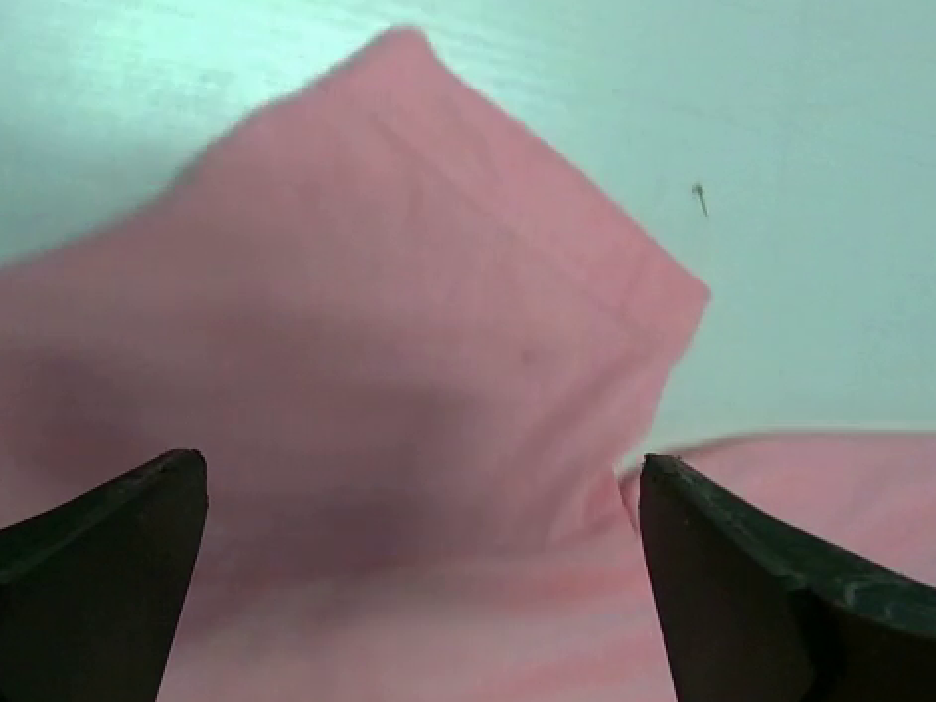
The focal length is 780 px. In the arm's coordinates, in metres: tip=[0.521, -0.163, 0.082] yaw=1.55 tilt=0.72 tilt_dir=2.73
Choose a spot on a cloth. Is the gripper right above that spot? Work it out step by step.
Cloth: pixel (410, 335)
Spot straight below the gripper: (351, 393)
Offset right in the image ≈ 0.016 m
Offset up in the image ≈ 0.014 m
Image right, in the arm's axes = (cos(yaw), sin(yaw)) = (cos(1.55), sin(1.55)) = (0.021, 1.000)
Image up, in the arm's axes = (-sin(yaw), cos(yaw)) = (-1.000, 0.021)
Move = offset right · image right + offset up · image up = 0.016 · (0.021, 1.000) + 0.014 · (-1.000, 0.021) = (-0.014, 0.016) m
New position = tip + move = (0.521, -0.163) + (-0.014, 0.016) = (0.507, -0.147) m
Distance to move = √((-0.014)² + 0.016²) = 0.021 m
Lined up (within 0.02 m)? 0.021 ≥ 0.02, so no
